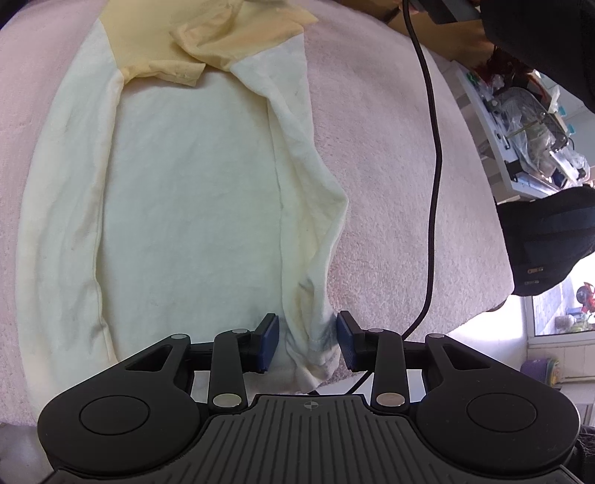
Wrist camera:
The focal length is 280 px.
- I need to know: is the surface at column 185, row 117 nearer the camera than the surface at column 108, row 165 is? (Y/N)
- N
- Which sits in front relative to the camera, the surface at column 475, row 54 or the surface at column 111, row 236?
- I'd say the surface at column 111, row 236.
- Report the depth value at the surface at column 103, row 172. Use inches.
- That's 5.0 inches.
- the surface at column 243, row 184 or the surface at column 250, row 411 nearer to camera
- the surface at column 250, row 411
